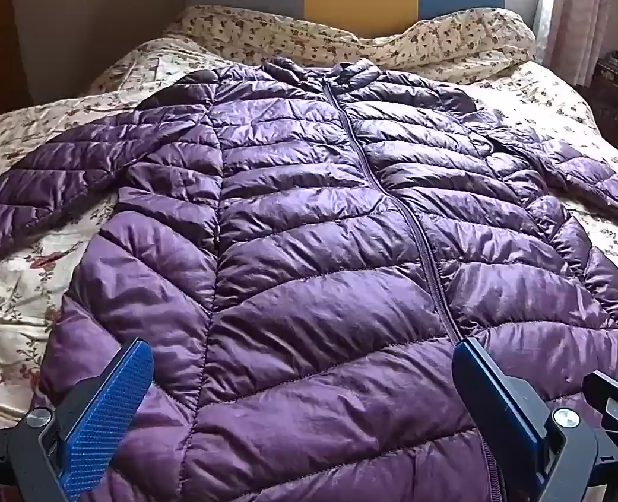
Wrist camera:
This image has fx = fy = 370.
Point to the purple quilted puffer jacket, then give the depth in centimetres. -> <320, 271>, 22.4 centimeters
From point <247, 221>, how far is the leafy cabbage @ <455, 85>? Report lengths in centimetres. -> not in the image
